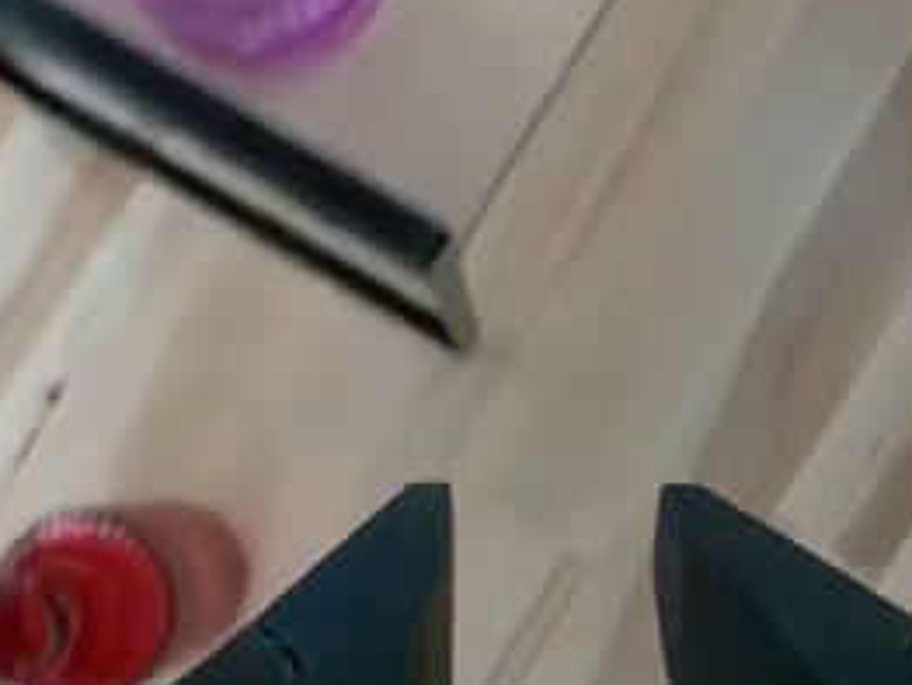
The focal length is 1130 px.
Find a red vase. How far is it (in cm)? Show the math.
Location: (60, 599)
Edge pixels: (9, 559), (150, 672)
Size in pixels = √((150 - 9)² + (672 - 559)²) = 181 px
Physical size ≈ 5.1 cm
Depth = focal length × physical size / size in pixels = 1130 × 5.1 / 181 = 31.8 cm
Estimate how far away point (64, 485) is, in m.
0.423
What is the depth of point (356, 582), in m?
0.082
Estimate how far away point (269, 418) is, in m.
0.421
